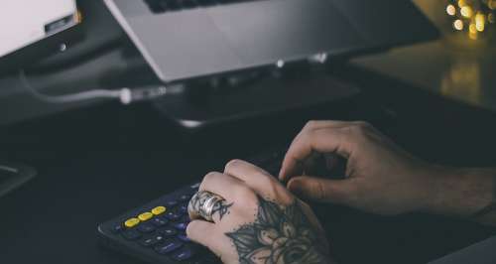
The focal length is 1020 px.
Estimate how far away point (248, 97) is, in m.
1.086
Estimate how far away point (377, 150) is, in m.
0.900
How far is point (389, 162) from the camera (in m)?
0.898
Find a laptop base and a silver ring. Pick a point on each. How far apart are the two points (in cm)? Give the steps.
Laptop base: pixel (252, 96), depth ≈ 108.9 cm
Silver ring: pixel (203, 204), depth ≈ 81.1 cm
Offset across the image ≈ 10.4 cm
Depth offset = 108.9 − 81.1 = 27.8 cm
Distance = √(offset across the image² + depth offset²) = √(10.4² + 27.8²) = 29.7 cm
